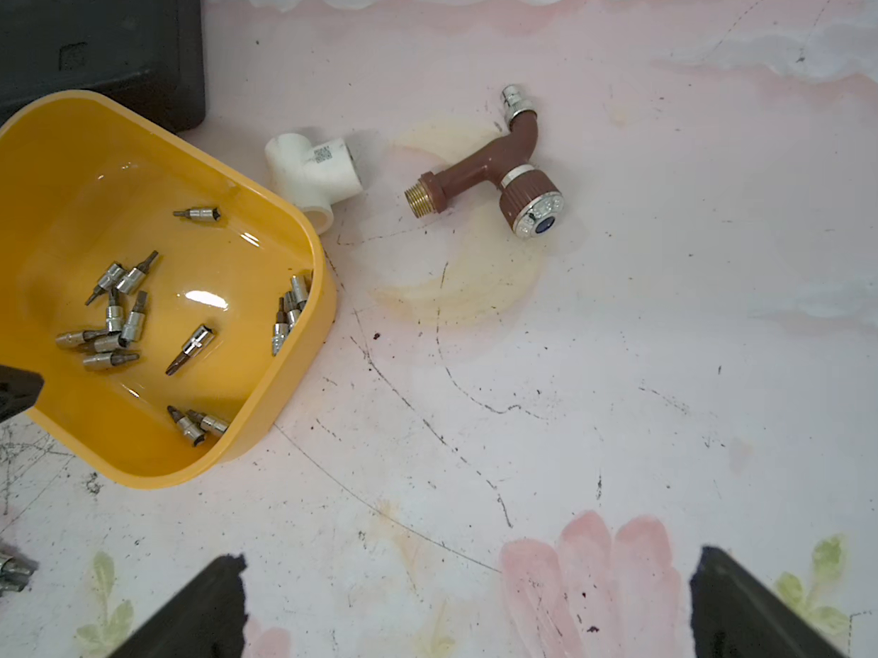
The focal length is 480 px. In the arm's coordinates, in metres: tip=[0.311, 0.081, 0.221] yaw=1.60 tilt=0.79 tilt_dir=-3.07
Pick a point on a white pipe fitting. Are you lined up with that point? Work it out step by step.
White pipe fitting: pixel (315, 180)
Spot straight below the gripper: (479, 511)
Error right in the picture ≈ -0.107 m
Error up in the picture ≈ 0.191 m
Picture right, in the arm's axes = (cos(yaw), sin(yaw)) = (cos(1.60), sin(1.60)) = (-0.029, 1.000)
Picture up, in the arm's axes = (-sin(yaw), cos(yaw)) = (-1.000, -0.029)
Move = error right * picture right + error up * picture up = -0.107 * (-0.029, 1.000) + 0.191 * (-1.000, -0.029) = (-0.188, -0.113) m
Goal = tip + move = (0.311, 0.081) + (-0.188, -0.113) = (0.123, -0.032) m
Length of the move = sqrt((-0.188)^2 + (-0.113)^2) = 0.219 m
Lined up (within 0.02 m)? 0.219 >= 0.02, so no
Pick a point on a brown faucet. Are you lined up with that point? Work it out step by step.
Brown faucet: pixel (499, 163)
Spot straight below the gripper: (479, 511)
Error right in the picture ≈ 0.015 m
Error up in the picture ≈ 0.207 m
Picture right, in the arm's axes = (cos(yaw), sin(yaw)) = (cos(1.60), sin(1.60)) = (-0.029, 1.000)
Picture up, in the arm's axes = (-sin(yaw), cos(yaw)) = (-1.000, -0.029)
Move = error right * picture right + error up * picture up = 0.015 * (-0.029, 1.000) + 0.207 * (-1.000, -0.029) = (-0.207, 0.009) m
Goal = tip + move = (0.311, 0.081) + (-0.207, 0.009) = (0.104, 0.090) m
Length of the move = sqrt((-0.207)^2 + 0.009^2) = 0.207 m
Lined up (within 0.02 m)? 0.207 >= 0.02, so no
